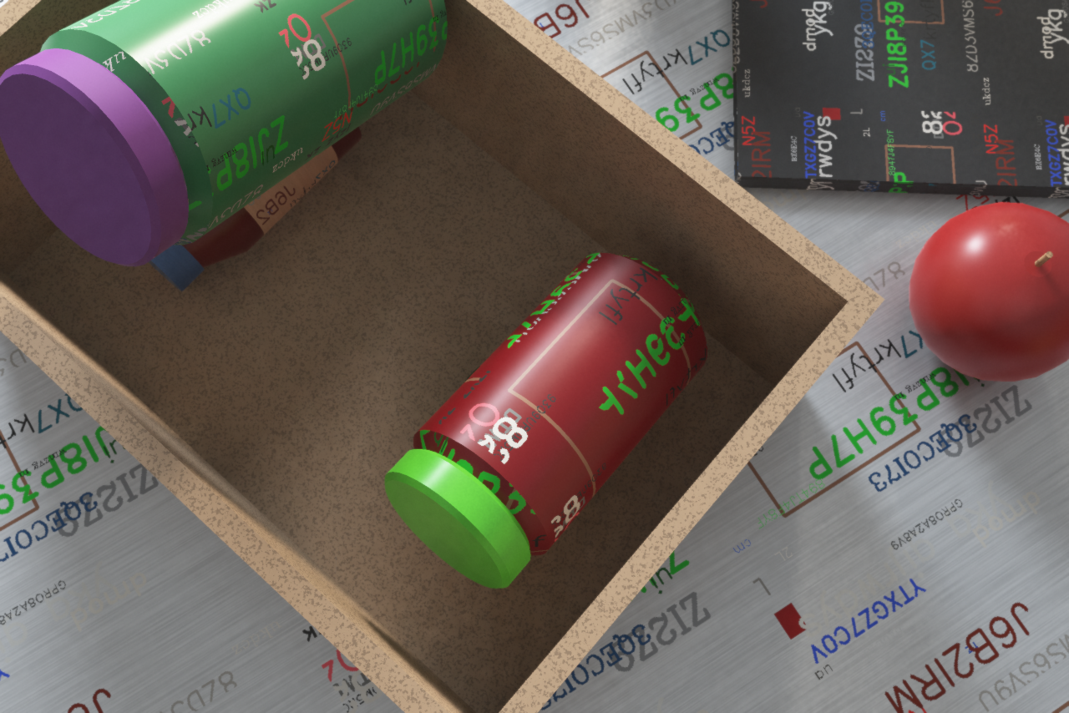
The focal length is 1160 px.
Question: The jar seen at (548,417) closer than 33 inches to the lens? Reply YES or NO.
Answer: YES

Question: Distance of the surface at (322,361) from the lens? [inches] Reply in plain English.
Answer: From the lens, the surface at (322,361) is about 19.5 inches away.

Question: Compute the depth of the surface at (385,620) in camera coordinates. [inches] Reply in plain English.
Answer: The camera's distance to the surface at (385,620) comes out to 18.4 inches.

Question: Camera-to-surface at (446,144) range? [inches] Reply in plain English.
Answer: Looking through the camera, the surface at (446,144) is about 20.6 inches away.

